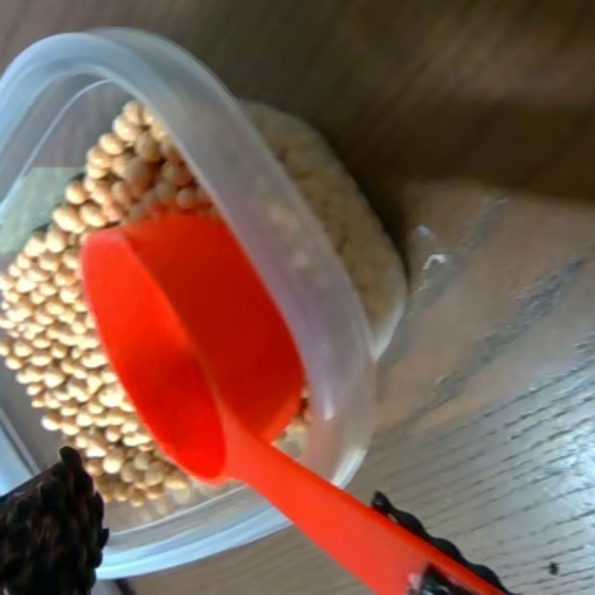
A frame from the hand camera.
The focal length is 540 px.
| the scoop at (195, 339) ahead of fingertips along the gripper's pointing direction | 2cm |
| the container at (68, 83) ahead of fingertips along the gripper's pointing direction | 5cm |
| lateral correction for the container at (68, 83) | left: 6cm |
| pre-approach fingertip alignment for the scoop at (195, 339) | left: 3cm, then up: 2cm |
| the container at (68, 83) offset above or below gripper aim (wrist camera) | up: 6cm |
